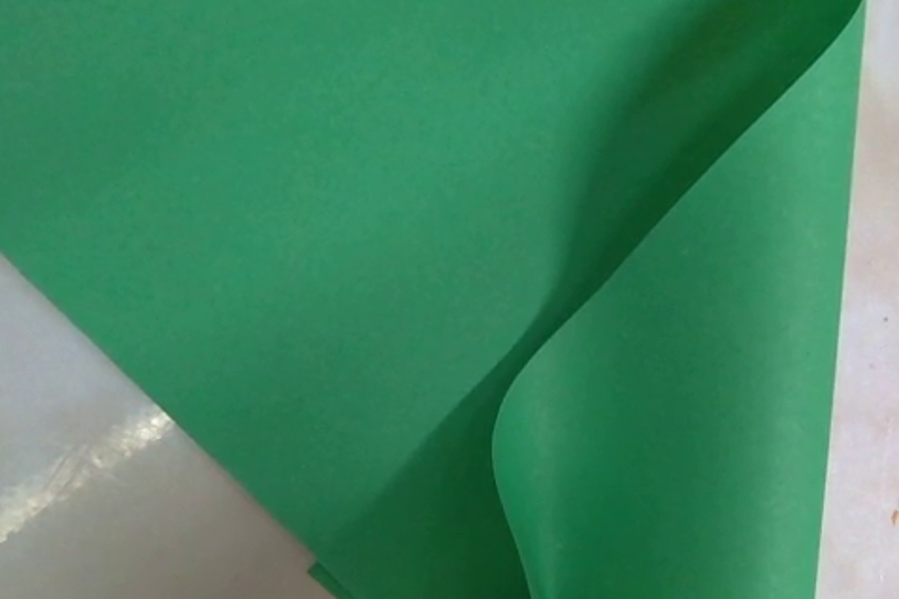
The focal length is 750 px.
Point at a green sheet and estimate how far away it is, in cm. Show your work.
Pixel: (455, 219)
Edge pixels: (65, 310), (837, 310)
Apparent size = 837 - 65 = 772 px
Actual size ~ 9.4 cm
Depth = focal length * actual size / apparent size = 750 * 9.4 / 772 = 9.1 cm
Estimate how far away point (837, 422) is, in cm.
10.6
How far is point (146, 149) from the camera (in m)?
0.077
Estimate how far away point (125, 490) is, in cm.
8.0
